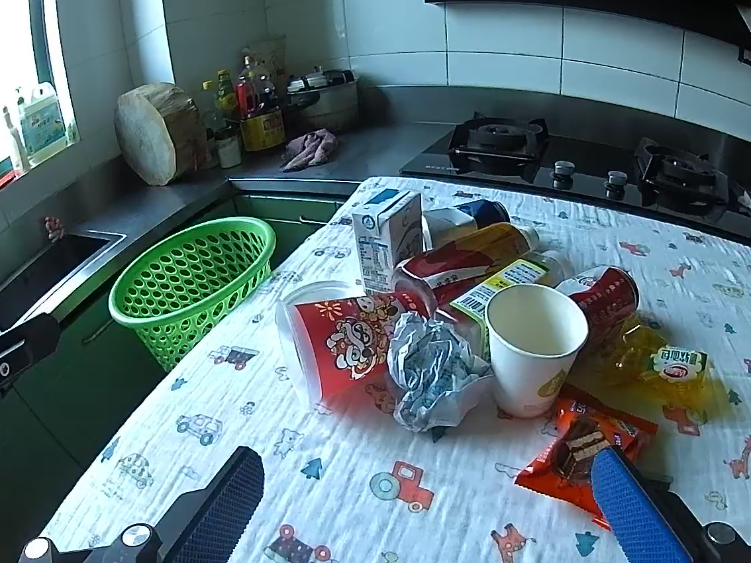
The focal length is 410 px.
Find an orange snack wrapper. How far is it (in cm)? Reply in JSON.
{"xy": [589, 427], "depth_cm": 24.8}
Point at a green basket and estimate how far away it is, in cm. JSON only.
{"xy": [188, 281], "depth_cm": 62.0}
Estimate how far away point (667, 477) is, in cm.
25.2
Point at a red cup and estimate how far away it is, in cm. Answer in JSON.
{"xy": [343, 337], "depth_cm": 29.2}
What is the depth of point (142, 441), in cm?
29.7
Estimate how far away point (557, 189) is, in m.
0.67
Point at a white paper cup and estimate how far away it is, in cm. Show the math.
Position in the image: (538, 331)
Edge pixels: (532, 285), (546, 410)
Span in pixels = √((546 - 532)² + (410 - 285)²) = 126 px
Physical span ≈ 9.4 cm
Depth = focal length × physical span / span in pixels = 410 × 9.4 / 126 = 30.6 cm
